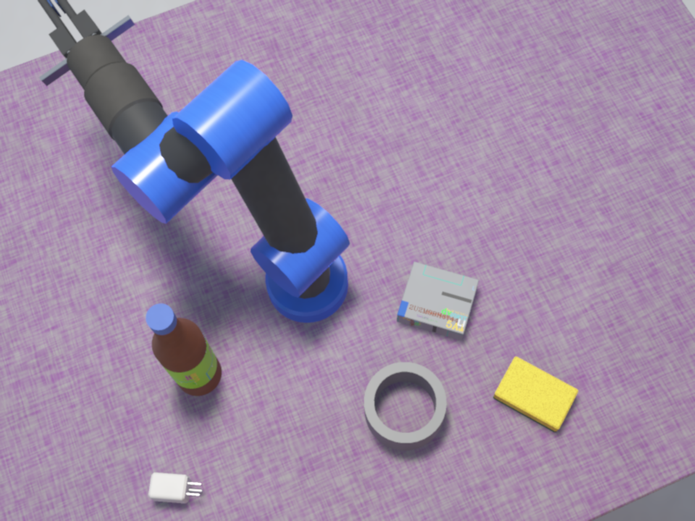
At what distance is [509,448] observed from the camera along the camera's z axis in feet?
3.808

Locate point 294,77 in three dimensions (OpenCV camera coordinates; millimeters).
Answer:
(-78, -270, 1374)

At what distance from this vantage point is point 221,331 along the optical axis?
1.230m

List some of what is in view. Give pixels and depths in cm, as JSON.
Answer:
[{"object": "bottle", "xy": [183, 351], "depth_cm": 105.4}]

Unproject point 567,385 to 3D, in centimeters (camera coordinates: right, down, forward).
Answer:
(27.4, 15.6, 116.3)

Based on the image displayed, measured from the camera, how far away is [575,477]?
114.4cm

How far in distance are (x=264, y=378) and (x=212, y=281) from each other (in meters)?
0.154

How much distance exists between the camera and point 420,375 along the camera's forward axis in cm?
115.0

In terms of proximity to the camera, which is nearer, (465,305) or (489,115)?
(465,305)

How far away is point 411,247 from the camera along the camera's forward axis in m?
1.266

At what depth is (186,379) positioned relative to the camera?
3.680 feet

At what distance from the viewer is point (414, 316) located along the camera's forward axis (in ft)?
3.932

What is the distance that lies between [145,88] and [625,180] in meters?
0.670

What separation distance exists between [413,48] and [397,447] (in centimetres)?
59.5

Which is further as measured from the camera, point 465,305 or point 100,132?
point 100,132

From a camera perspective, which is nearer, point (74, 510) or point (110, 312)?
point (74, 510)

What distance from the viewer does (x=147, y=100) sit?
1.011m

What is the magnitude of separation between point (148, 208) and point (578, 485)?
61.2cm
